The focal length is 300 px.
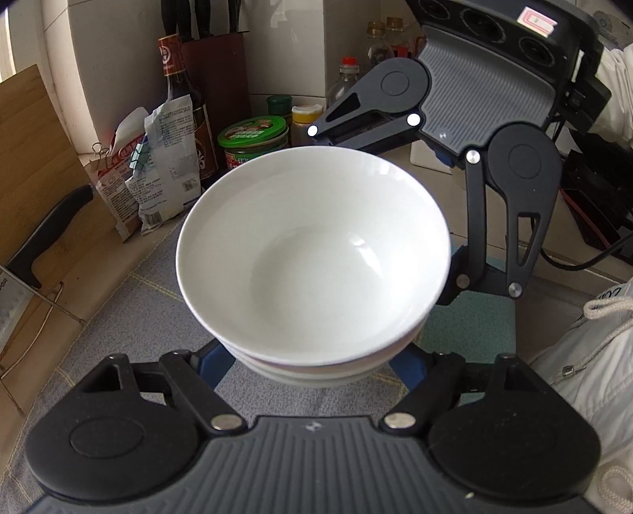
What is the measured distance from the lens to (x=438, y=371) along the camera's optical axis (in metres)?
0.08

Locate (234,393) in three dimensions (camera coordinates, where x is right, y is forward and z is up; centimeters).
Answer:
(-6.2, 20.8, -10.0)

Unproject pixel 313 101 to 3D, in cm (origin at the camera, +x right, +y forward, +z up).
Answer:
(-0.2, 42.8, 26.4)

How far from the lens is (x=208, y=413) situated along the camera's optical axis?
62 mm

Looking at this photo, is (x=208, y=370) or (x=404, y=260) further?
(x=404, y=260)

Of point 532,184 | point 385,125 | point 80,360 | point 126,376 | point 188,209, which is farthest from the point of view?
point 188,209

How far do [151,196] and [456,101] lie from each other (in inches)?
13.83

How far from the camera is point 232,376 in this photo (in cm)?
21.9

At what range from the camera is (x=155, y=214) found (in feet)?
1.14

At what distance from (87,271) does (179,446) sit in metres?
0.38

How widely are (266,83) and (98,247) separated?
37.6 cm

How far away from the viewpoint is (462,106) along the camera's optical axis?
0.11 m

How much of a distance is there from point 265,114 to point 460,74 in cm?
41.7

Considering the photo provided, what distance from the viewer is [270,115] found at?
0.42 meters

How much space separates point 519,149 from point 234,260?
140 millimetres

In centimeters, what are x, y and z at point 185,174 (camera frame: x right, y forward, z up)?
(-17.1, 35.2, 11.9)

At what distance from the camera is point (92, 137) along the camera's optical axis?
12.33 inches

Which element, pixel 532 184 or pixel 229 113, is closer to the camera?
pixel 532 184

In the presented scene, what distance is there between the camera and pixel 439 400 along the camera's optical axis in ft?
0.22

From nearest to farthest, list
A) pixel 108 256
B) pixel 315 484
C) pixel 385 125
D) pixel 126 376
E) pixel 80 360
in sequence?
pixel 315 484
pixel 126 376
pixel 385 125
pixel 80 360
pixel 108 256

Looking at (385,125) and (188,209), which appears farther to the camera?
(188,209)

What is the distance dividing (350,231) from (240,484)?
129mm

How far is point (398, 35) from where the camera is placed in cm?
43.0
